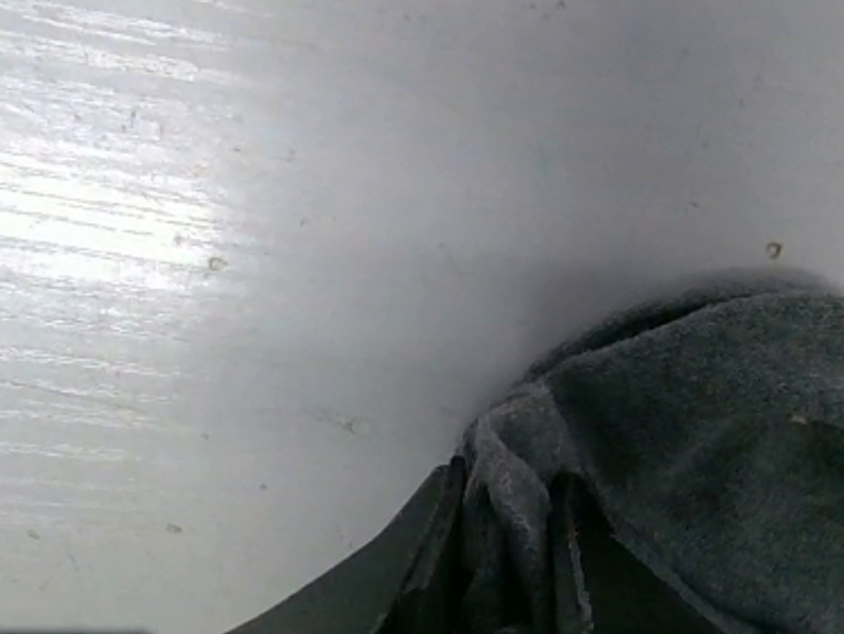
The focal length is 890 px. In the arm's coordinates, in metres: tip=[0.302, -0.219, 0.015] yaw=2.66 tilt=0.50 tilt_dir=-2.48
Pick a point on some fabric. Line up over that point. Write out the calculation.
Fabric: pixel (781, 456)
Going straight down, the gripper lands at: (506, 467)
Offset right in the image ≈ 0.042 m
Offset up in the image ≈ 0.007 m
Image right, in the arm's axes = (cos(yaw), sin(yaw)) = (cos(2.66), sin(2.66)) = (-0.886, 0.463)
Image up, in the arm's axes = (-sin(yaw), cos(yaw)) = (-0.463, -0.886)
Move = offset right * image right + offset up * image up = 0.042 * (-0.886, 0.463) + 0.007 * (-0.463, -0.886) = (-0.040, 0.013) m
Goal = tip + move = (0.302, -0.219) + (-0.040, 0.013) = (0.262, -0.206) m
Distance to move = sqrt((-0.040)^2 + 0.013^2) = 0.042 m
Lined up to begin with (within 0.02 m)? 0.042 >= 0.02, so no
